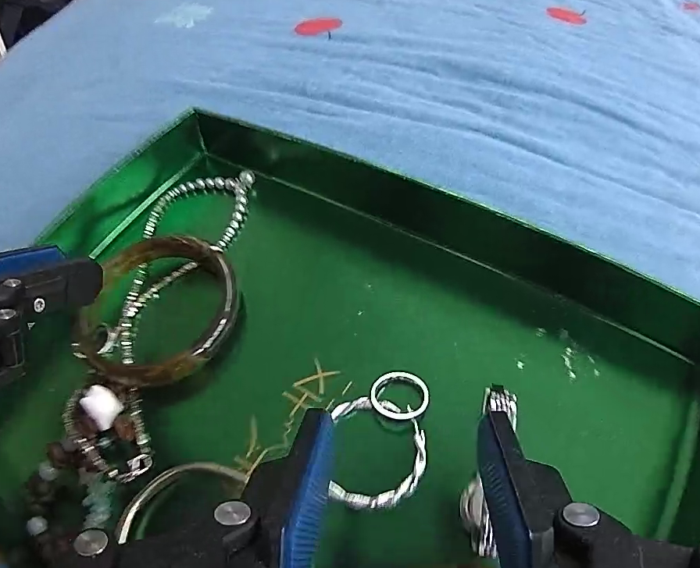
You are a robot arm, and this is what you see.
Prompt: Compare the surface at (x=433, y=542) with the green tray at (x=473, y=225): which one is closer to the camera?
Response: the surface at (x=433, y=542)

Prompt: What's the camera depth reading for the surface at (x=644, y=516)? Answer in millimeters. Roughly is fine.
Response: roughly 136 millimeters

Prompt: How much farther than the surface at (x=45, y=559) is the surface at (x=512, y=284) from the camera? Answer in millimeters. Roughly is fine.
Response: roughly 66 millimeters

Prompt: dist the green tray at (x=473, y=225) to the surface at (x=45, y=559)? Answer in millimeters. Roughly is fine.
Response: roughly 221 millimeters

